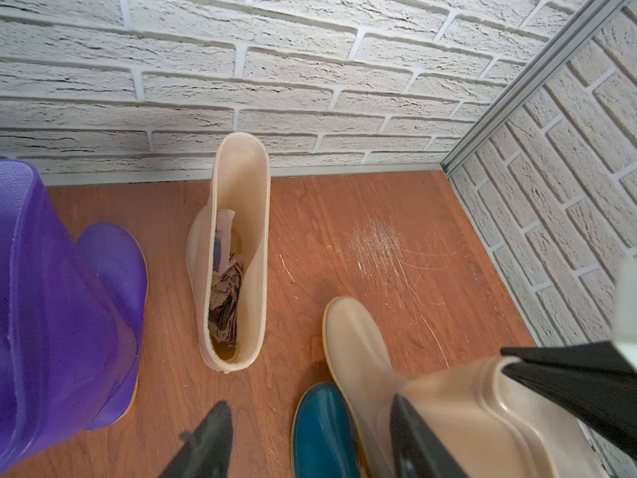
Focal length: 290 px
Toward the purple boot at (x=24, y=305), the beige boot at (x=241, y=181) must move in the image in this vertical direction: down.
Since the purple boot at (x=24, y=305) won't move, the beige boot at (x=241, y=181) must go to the left in the image to meet it.
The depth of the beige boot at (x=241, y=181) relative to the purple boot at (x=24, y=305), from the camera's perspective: farther.
